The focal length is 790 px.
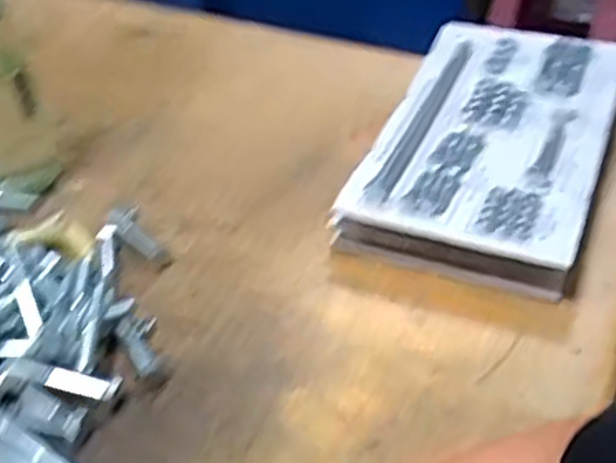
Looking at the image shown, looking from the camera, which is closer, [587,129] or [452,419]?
[452,419]

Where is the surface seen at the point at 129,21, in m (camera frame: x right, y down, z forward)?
(-0.221, -0.260, 0.995)

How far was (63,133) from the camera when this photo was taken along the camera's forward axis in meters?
0.802

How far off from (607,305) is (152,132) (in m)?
0.475

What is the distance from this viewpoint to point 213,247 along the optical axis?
2.206 feet

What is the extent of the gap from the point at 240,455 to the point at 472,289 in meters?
0.223

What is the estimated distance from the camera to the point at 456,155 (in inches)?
26.22

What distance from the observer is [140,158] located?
0.783 metres

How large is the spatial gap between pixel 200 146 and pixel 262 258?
186 millimetres

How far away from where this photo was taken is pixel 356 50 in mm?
912

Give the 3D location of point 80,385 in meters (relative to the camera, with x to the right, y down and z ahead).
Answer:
(-0.154, 0.104, 0.544)

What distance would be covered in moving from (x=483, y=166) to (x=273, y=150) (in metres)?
0.229

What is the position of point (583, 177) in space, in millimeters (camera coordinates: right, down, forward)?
(232, -45, 655)

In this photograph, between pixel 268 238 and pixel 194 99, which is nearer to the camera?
pixel 268 238

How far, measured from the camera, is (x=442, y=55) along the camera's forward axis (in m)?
0.835

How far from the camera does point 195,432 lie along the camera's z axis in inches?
20.73

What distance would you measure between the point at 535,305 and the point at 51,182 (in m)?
0.444

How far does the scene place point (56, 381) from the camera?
54.5 cm

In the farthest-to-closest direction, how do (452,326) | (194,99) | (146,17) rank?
1. (146,17)
2. (194,99)
3. (452,326)

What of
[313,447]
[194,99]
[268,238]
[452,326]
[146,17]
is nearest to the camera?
[313,447]

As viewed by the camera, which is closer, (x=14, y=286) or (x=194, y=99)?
(x=14, y=286)

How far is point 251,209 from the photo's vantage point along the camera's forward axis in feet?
2.336

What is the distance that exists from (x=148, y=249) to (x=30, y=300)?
113 millimetres
